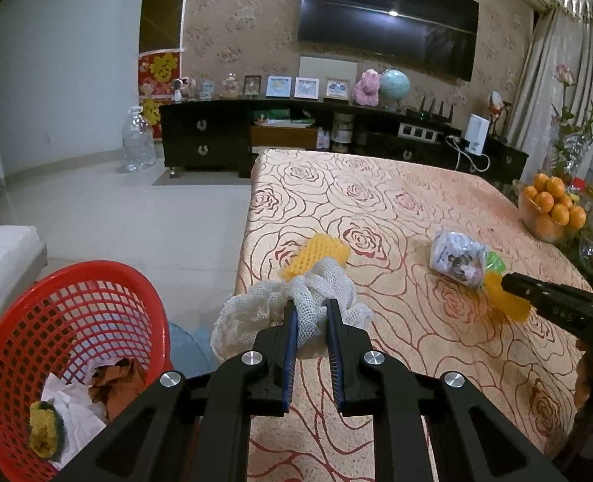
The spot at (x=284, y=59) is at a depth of 140cm.
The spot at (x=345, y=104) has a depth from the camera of 122cm.
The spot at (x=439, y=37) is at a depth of 115cm.
